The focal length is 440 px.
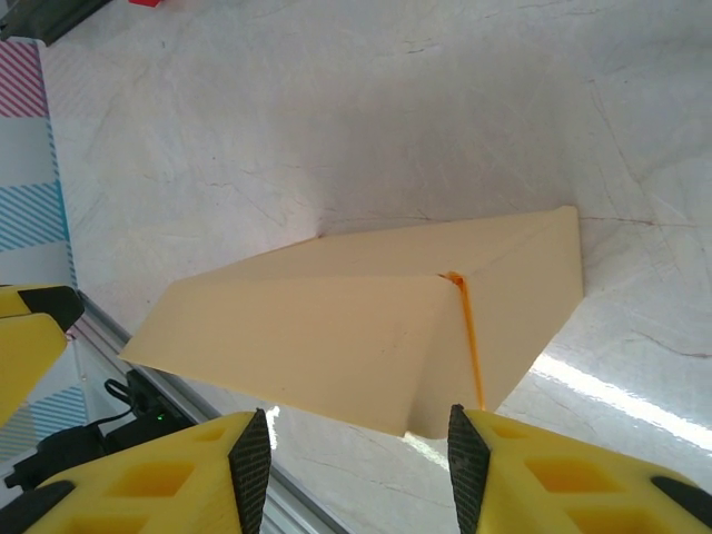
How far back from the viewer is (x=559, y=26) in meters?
0.167

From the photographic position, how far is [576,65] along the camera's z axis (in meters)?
0.166

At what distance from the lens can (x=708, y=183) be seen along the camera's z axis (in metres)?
0.150

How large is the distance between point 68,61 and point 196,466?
53.5 centimetres

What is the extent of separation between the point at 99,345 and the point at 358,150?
21.77 inches

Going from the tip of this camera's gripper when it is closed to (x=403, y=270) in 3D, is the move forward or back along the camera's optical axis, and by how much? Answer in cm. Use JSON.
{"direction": "forward", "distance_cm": 3.2}

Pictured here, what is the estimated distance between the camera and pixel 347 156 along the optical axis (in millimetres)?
249

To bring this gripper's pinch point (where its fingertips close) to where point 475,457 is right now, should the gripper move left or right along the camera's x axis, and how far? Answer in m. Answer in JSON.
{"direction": "right", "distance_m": 0.019}

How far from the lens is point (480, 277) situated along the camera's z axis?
115mm

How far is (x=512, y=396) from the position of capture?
21.9cm

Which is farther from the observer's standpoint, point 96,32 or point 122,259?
point 122,259

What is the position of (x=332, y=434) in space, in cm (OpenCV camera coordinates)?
(-1.4, 12.3, 32.3)

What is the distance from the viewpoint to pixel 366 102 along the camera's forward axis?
0.232m

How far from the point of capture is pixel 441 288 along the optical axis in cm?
10.7

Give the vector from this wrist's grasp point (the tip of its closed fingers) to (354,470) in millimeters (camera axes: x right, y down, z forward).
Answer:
(1, 112, 224)

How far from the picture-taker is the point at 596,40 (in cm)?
16.0

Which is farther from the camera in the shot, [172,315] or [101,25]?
[101,25]

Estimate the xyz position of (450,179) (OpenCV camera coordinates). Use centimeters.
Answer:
(4.8, -4.3, 21.2)

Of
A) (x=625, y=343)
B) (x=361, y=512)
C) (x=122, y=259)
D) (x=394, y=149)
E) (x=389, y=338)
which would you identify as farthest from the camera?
(x=122, y=259)

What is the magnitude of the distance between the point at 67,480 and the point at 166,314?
0.129 meters

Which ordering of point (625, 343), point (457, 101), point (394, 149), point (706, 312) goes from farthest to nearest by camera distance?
point (394, 149), point (457, 101), point (625, 343), point (706, 312)

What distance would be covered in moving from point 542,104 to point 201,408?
423 mm

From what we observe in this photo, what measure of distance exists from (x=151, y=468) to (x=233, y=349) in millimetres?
73

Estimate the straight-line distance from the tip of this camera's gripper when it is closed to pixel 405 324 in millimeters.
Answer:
28

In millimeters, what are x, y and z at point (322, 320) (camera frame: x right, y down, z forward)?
(-8, 15, 125)

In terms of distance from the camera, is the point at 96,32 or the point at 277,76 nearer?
the point at 277,76

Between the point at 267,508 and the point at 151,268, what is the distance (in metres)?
0.260
